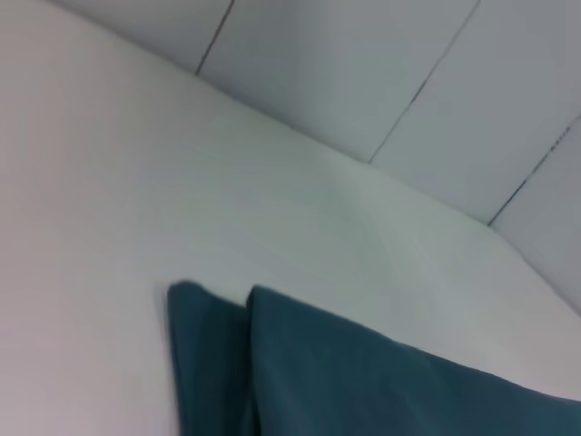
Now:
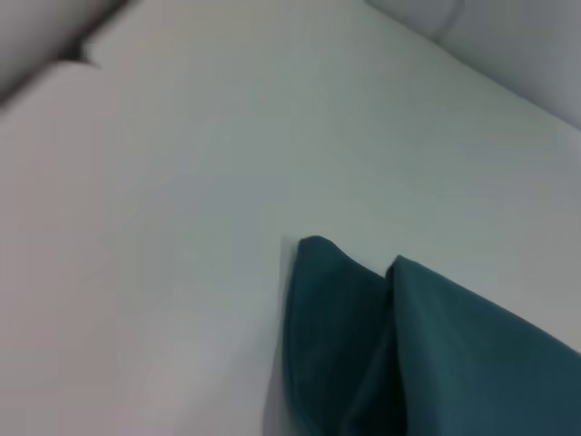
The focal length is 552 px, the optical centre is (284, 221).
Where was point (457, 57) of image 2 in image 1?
[221, 88]
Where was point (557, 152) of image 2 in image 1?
[314, 168]
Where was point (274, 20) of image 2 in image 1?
[13, 47]
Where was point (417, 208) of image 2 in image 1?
[168, 223]
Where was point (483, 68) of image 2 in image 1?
[246, 97]
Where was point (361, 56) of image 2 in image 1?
[117, 84]
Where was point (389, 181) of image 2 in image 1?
[139, 200]
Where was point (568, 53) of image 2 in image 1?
[317, 82]
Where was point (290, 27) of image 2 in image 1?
[33, 55]
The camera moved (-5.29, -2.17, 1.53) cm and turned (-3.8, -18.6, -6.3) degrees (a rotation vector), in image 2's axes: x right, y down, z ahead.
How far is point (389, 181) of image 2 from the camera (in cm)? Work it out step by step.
Same point in image 1: (139, 200)
Lens distortion: small
With the camera's turn undone = (139, 200) rotated by (3.8, 18.6, 6.3) degrees = (326, 158)
Parallax in x = 326 - 389 = -63 px
Pixels from centre = 326 - 284 = 42 px
Depth = (focal length · move right - pixels from centre · move ahead) / parallax = (552 · (-5.29) - 42 · 1.53) / (-63) = (-2920.08 - 64.26) / (-63) = -2984.34 / (-63) = 47.4 cm
